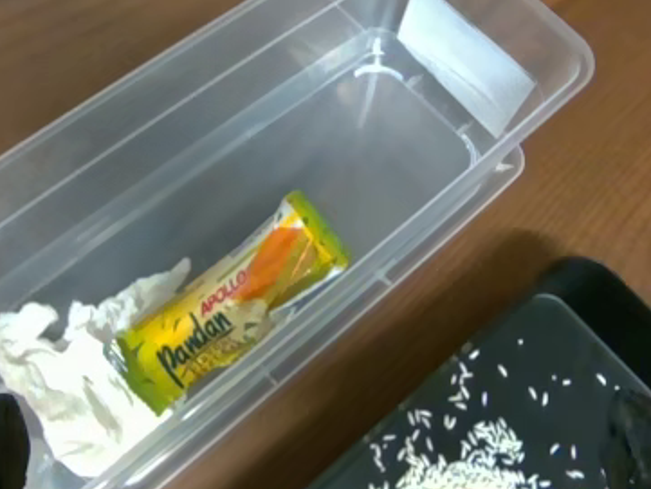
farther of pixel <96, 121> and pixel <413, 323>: pixel <413, 323>
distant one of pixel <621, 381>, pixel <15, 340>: pixel <621, 381>
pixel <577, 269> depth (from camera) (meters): 0.314
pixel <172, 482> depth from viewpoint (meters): 0.289
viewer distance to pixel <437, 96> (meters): 0.377
